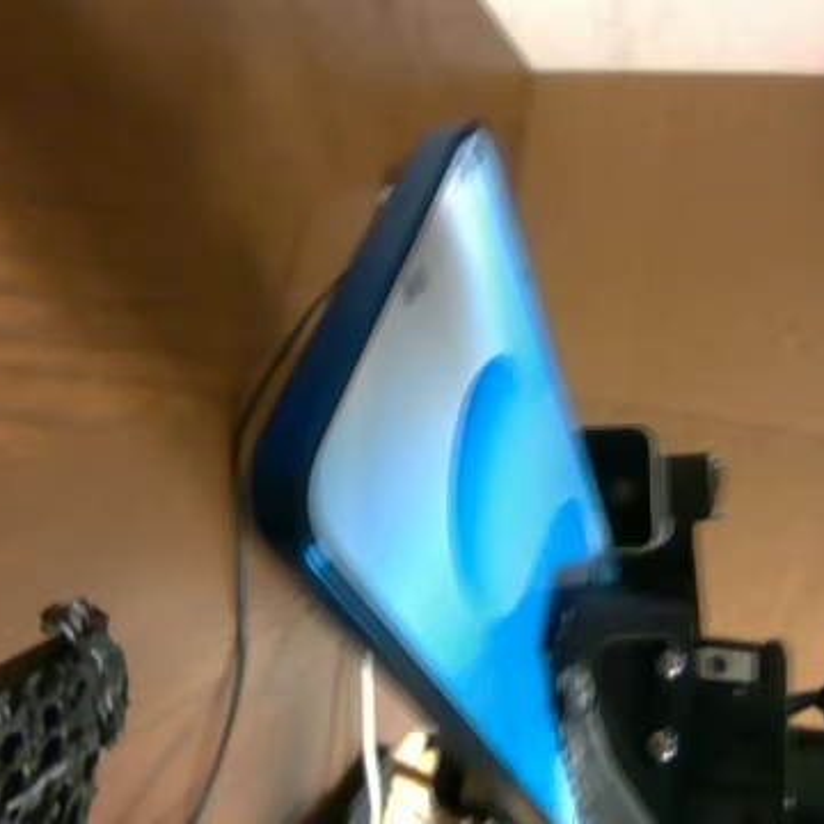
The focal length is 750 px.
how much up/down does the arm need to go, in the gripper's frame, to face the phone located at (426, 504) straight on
2 centimeters up
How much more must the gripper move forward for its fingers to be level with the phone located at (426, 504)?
1 centimeter
